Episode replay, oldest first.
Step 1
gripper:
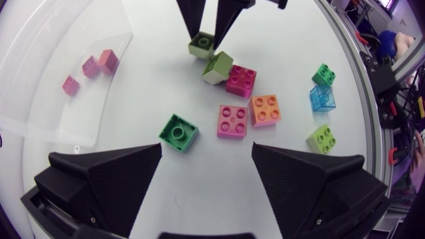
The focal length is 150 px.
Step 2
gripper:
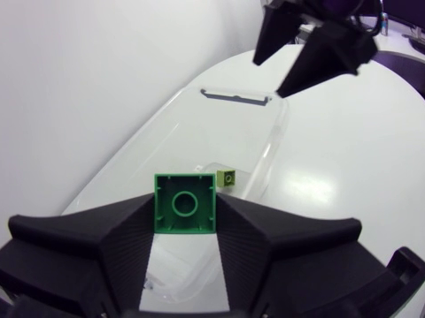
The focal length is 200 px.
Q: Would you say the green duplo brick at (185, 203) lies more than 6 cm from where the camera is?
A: yes
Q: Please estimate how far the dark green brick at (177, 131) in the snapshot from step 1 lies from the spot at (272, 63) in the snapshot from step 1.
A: 16.5 cm
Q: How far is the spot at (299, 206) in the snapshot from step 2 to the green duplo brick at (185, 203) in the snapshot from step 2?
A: 29.8 cm
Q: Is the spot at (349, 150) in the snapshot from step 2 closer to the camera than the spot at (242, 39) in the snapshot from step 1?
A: no
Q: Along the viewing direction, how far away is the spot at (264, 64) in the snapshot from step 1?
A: 20.5 cm
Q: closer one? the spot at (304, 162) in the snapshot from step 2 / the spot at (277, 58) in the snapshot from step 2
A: the spot at (304, 162) in the snapshot from step 2
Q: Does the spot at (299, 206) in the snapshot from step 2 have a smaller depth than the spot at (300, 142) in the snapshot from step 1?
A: no
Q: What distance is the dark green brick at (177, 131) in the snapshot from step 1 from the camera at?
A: 16.3 cm
